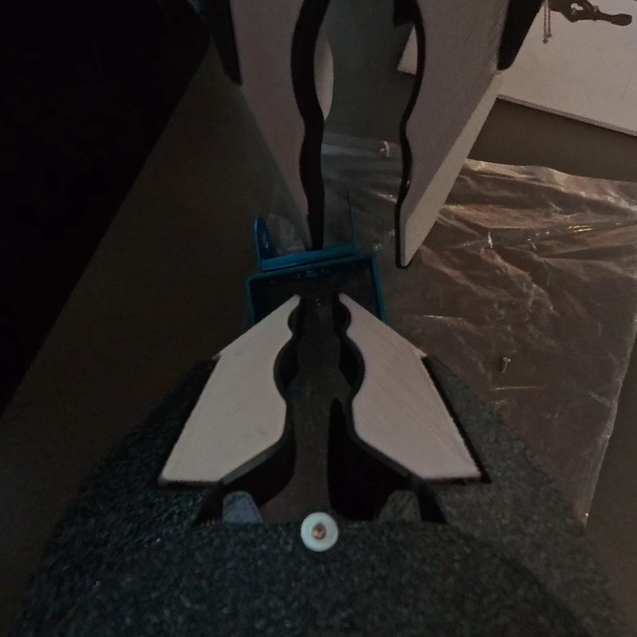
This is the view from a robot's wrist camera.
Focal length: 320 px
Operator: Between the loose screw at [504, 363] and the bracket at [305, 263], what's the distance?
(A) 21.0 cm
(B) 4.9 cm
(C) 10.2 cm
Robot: C
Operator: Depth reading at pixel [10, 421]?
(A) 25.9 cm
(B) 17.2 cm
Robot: B
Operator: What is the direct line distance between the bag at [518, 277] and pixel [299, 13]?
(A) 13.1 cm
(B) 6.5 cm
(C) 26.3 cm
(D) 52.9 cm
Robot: A
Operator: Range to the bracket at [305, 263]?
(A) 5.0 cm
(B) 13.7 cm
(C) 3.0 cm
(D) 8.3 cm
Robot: B
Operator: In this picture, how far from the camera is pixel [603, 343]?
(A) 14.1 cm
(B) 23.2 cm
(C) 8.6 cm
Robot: A
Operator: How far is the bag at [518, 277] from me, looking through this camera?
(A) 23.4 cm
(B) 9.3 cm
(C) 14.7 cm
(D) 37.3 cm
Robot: C
